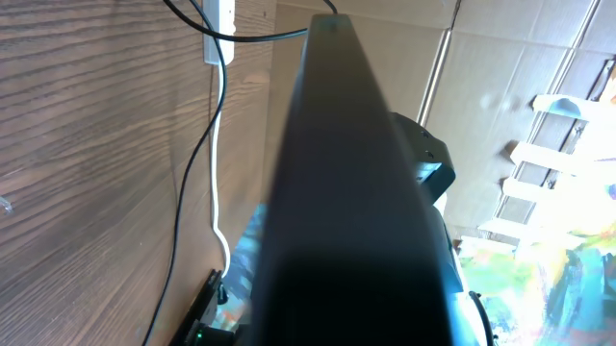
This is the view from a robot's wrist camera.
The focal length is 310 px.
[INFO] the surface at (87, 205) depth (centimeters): 26.2
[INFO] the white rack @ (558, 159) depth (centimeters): 86.0
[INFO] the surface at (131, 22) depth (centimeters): 27.7
